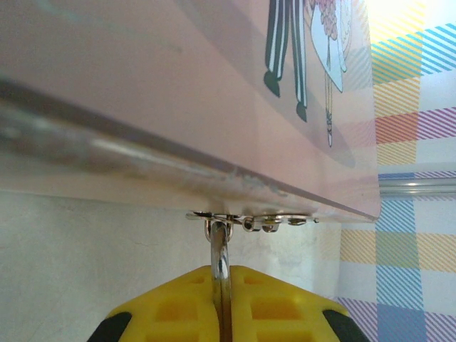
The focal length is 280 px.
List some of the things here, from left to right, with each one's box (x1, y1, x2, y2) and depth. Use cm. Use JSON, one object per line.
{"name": "plaid tablecloth", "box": [338, 0, 456, 342], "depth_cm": 63.5}
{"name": "metal rod", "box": [380, 178, 456, 196], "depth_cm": 68.6}

